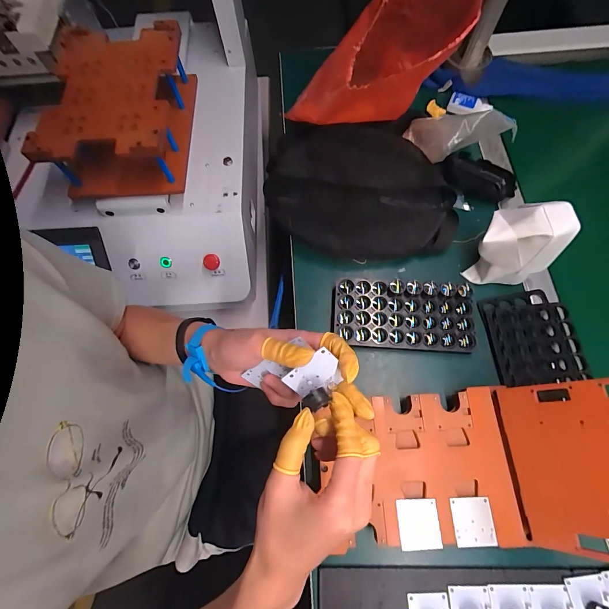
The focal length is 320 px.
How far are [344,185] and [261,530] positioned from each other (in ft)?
1.528

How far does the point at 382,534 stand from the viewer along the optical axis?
361 mm

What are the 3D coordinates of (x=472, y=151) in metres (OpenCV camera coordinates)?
(0.274, -0.250, 0.530)

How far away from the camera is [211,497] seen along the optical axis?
0.518 m

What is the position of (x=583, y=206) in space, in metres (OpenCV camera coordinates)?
(0.701, -0.246, 0.815)

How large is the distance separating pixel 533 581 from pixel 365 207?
51.2cm

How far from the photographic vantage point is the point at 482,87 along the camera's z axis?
23.51 inches

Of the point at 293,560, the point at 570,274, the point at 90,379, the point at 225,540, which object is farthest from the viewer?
the point at 570,274

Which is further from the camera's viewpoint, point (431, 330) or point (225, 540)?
point (225, 540)

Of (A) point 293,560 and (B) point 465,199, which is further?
(B) point 465,199

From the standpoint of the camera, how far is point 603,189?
2.527ft

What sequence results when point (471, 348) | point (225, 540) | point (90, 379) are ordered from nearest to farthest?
point (90, 379) < point (471, 348) < point (225, 540)

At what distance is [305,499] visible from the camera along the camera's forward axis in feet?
0.762

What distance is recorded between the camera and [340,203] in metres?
0.519

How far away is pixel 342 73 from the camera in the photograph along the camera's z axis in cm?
37.9

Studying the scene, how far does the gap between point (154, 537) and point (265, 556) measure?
297 mm

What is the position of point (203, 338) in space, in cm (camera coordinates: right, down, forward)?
(-10.4, 3.5, 33.6)

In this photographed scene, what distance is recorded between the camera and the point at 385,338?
45.0 cm

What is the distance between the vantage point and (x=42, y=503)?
0.770 ft

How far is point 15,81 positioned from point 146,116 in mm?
311

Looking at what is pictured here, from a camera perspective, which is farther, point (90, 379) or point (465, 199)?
point (465, 199)

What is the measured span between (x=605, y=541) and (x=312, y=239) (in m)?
0.473

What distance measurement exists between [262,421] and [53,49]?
70.9 centimetres
